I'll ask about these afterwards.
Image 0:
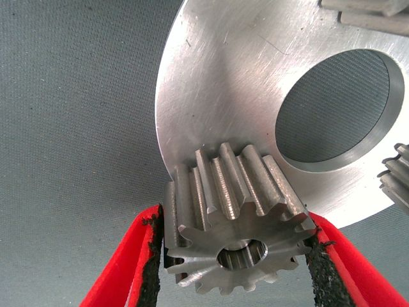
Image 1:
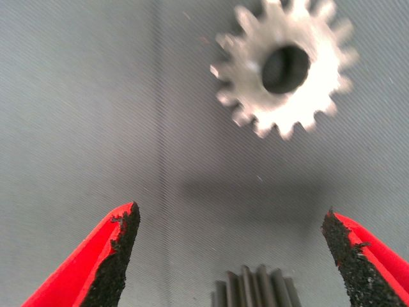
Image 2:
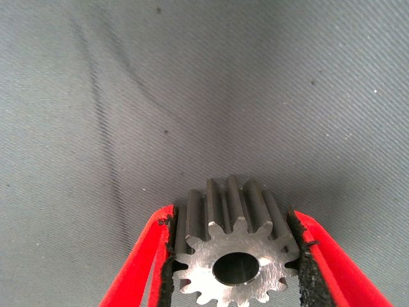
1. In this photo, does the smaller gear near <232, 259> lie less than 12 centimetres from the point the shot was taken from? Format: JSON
{"answer": true}
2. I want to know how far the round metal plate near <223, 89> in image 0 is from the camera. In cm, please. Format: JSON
{"answer_cm": 8.5}
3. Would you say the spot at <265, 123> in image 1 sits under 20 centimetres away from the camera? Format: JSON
{"answer": true}
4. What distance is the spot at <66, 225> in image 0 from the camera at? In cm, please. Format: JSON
{"answer_cm": 12.0}
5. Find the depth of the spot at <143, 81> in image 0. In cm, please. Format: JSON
{"answer_cm": 8.7}
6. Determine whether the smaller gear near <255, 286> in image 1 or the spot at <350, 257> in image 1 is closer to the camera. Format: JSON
{"answer": "spot at <350, 257> in image 1"}
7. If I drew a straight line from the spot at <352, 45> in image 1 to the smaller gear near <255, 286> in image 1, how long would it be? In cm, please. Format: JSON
{"answer_cm": 13.2}
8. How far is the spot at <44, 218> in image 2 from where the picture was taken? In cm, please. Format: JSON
{"answer_cm": 10.1}
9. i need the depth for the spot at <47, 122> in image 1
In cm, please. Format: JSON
{"answer_cm": 11.1}
